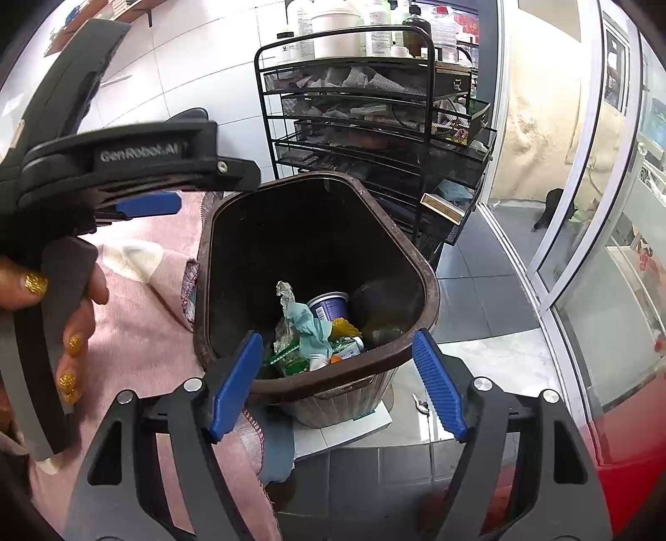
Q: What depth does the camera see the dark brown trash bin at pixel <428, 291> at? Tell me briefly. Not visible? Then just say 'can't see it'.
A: About 19.6 centimetres from the camera.
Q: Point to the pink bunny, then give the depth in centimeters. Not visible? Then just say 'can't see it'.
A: can't see it
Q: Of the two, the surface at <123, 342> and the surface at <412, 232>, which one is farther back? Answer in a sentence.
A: The surface at <412, 232> is the more distant one.
